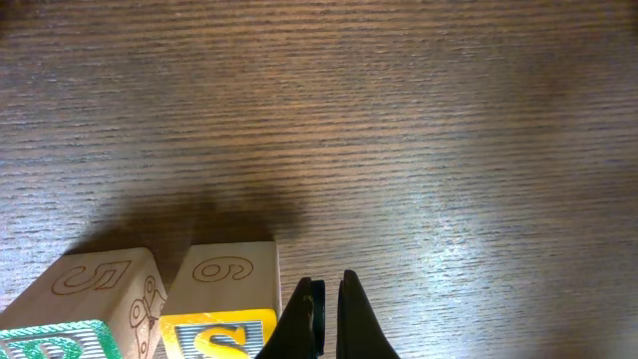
the block near (220, 313) lateral position vs fingertips - left: 24 millimetres
